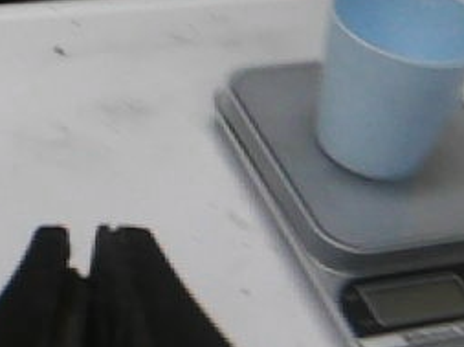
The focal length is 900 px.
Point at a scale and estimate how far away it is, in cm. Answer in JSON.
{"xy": [450, 281], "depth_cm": 43.9}
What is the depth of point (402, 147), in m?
0.450
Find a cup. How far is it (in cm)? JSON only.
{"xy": [384, 94], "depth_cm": 42.8}
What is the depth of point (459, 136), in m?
0.506
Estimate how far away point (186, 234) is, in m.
0.479
